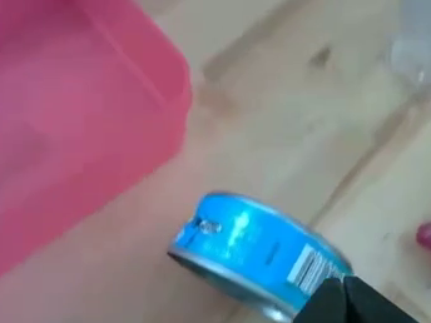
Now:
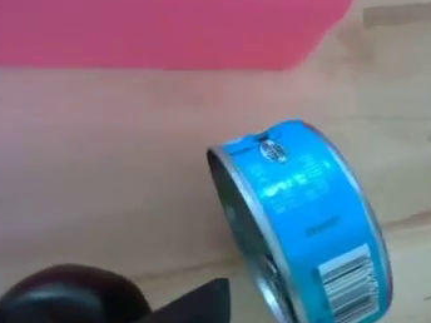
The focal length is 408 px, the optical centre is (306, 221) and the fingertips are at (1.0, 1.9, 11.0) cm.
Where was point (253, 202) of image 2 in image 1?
[220, 269]
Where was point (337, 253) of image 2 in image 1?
[293, 262]
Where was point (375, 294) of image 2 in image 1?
[335, 269]
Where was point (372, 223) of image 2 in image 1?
[302, 228]
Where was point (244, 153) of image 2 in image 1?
[193, 240]
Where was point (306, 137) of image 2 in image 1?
[223, 203]
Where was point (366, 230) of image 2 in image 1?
[301, 236]
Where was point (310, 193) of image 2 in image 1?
[250, 239]
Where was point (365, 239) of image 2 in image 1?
[304, 242]
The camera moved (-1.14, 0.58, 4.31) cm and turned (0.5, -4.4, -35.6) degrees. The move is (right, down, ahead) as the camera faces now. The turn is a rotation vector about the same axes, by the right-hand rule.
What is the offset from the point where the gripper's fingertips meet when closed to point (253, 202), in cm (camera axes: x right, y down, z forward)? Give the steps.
Same point in image 1: (220, 269)
Lens distortion: small
With the camera's turn undone = (220, 269) rotated by (-0.5, 4.4, 35.6) degrees = (238, 223)
Parallax in y = 223 - 202 = 21 px
Pixels from centre = 223 - 221 = 2 px
Depth = (focal length * move down - pixels from centre * move ahead) / parallax = (408 * 0.58 - 2 * 4.31) / 21 = (236.64 - 8.62) / 21 = 228.02 / 21 = 10.9 cm
Right of the camera = (x - centre x) * depth / focal length = (253 - 306) * 10.9 / 408 = -1.4 cm
Down from the camera = (y - centre y) * depth / focal length = (202 - 221) * 10.9 / 408 = -0.5 cm
From the fingertips = (right, down, depth) - fingertips = (-1.4, -0.5, 10.9) - (1.0, 1.9, 11.0) = (-2.4, -2.4, -0.1) cm
Would the fingertips close on that exact spot? no
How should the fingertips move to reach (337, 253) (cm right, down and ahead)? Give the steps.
Same point in image 1: (293, 262)
Lens distortion: small
With the camera's turn undone = (293, 262) rotated by (-0.5, 4.4, 35.6) degrees = (300, 259)
Parallax in x = 300 - 337 = -37 px
Pixels from centre = 300 - 306 = -6 px
Depth = (focal length * move right - pixels from centre * move ahead) / parallax = (408 * (-1.14) - (-6) * 4.31) / (-37) = (-465.12 - (-25.86)) / (-37) = -439.26 / (-37) = 11.9 cm
Right of the camera = (x - centre x) * depth / focal length = (337 - 306) * 11.9 / 408 = 0.9 cm
Down from the camera = (y - centre y) * depth / focal length = (253 - 221) * 11.9 / 408 = 0.9 cm
From the fingertips = (right, down, depth) - fingertips = (0.9, 0.9, 11.9) - (1.0, 1.9, 11.0) = (-0.1, -1.0, 0.9) cm
Would the fingertips close on that exact spot? maybe
